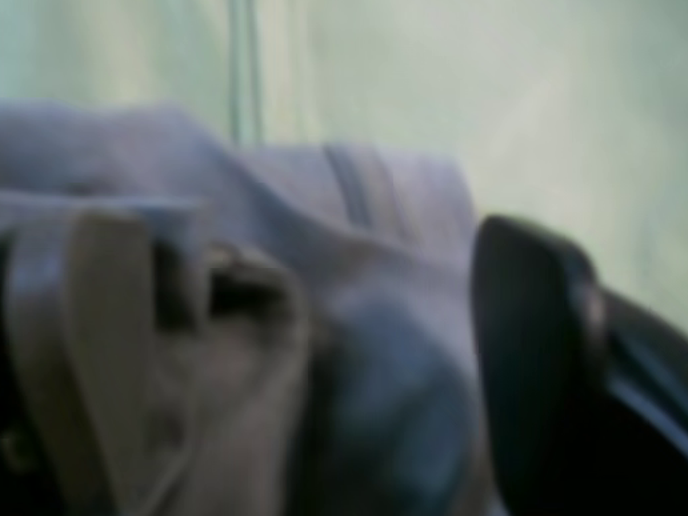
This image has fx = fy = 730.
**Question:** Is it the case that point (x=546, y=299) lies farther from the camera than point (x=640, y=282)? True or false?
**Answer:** false

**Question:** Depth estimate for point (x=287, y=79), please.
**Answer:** 19.1 centimetres

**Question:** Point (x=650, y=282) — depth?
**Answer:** 18.1 centimetres

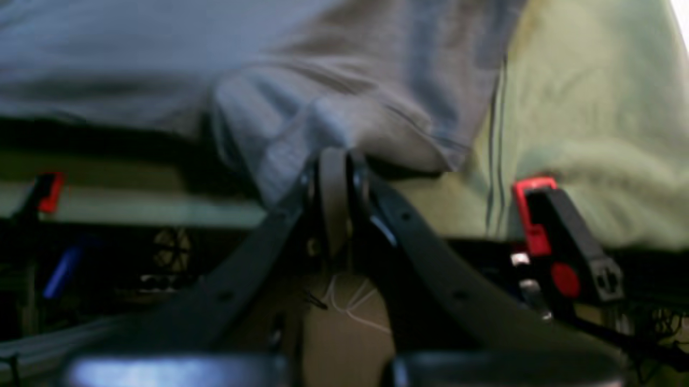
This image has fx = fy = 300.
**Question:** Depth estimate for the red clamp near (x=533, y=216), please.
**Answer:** 21.8 centimetres

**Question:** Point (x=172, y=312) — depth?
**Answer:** 5.4 centimetres

